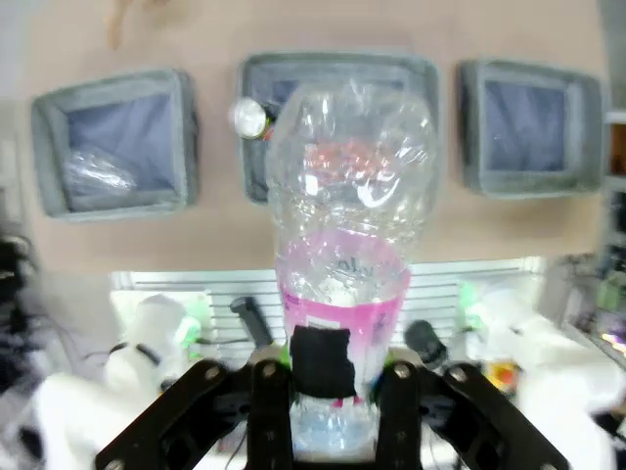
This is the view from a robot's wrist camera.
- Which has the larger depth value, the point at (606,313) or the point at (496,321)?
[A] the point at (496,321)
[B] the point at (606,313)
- B
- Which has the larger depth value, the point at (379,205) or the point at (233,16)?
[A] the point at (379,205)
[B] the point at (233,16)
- B
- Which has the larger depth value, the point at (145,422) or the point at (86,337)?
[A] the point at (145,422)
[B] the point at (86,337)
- B
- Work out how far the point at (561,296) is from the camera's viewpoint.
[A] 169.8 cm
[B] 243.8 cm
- A
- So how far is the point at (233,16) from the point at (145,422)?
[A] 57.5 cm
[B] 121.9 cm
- A
